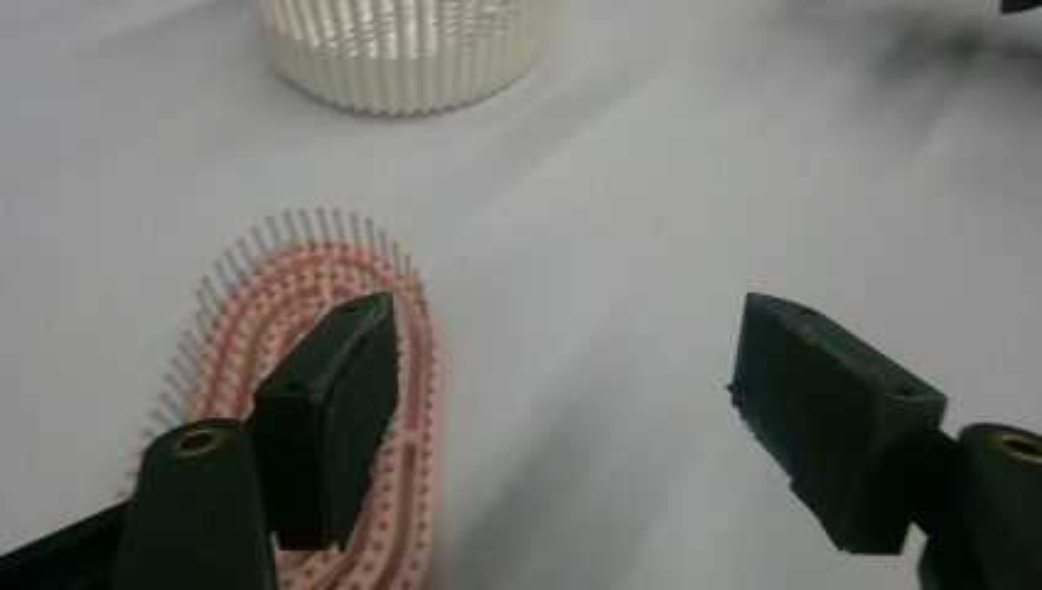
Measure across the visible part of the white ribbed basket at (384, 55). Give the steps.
Physical span: about 11.8 cm
Edge pixels: (274, 57), (536, 57)
Apparent span = 536 - 274 = 262 px
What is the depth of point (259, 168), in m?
0.215
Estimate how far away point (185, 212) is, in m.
0.199
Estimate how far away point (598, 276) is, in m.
0.204
